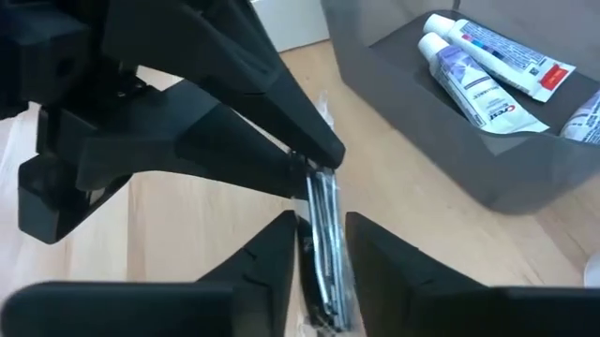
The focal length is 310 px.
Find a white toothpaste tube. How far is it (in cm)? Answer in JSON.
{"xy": [523, 68], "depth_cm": 20.5}
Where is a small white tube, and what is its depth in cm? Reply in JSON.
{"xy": [582, 127], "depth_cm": 16.6}
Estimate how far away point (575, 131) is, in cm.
16.6
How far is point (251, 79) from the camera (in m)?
0.089
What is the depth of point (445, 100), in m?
0.218
